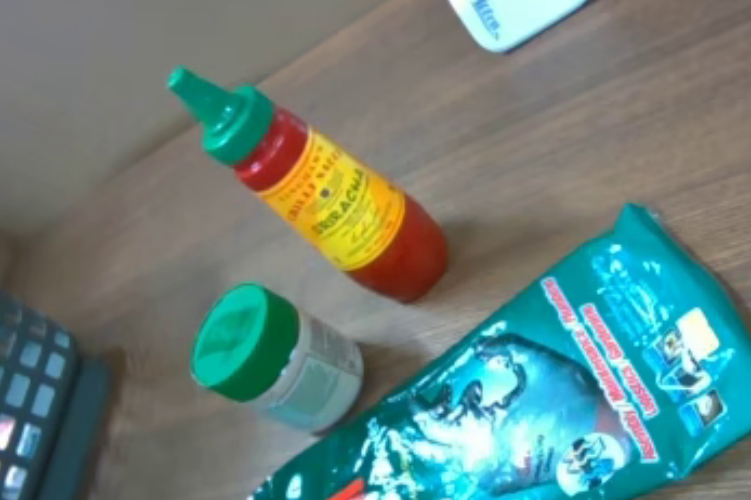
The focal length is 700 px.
Suppose the green lid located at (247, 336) slid a tiny bit right within the picture. Would its on-screen distance from the bottle located at (377, 234) grow?
no
Does the green lid fall inside the left half of the frame?
yes
Two boxes are each made to snugly fit one item, the green pouch or the green lid. Which box is made for the green pouch, the smaller box or the bigger box?
the bigger box
If I exchange the positions of the bottle located at (377, 234) and the green pouch, which way does the bottle located at (377, 234) travel in this photo, left or right?
right
If a gradient fades the image to black at its bottom edge, which of the bottle located at (377, 234) or the green lid would be dimmed more?
the green lid
